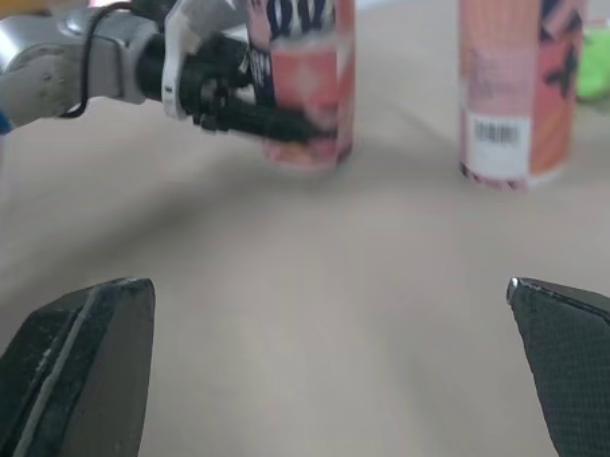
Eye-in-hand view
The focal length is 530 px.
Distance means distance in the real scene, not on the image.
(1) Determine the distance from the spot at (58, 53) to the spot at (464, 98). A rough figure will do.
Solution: Best guess: 270 mm.
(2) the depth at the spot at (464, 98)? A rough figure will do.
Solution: Depth: 336 mm.
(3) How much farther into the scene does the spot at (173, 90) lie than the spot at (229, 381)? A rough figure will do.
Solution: 100 mm, approximately.
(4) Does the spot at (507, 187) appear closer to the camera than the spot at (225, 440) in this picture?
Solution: No
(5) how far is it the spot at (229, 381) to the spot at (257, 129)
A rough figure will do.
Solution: It's about 177 mm.
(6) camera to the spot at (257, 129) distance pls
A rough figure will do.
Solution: It's 363 mm away.
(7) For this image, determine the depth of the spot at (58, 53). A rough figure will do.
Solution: It's 354 mm away.
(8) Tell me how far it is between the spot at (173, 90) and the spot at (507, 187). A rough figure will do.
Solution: About 229 mm.
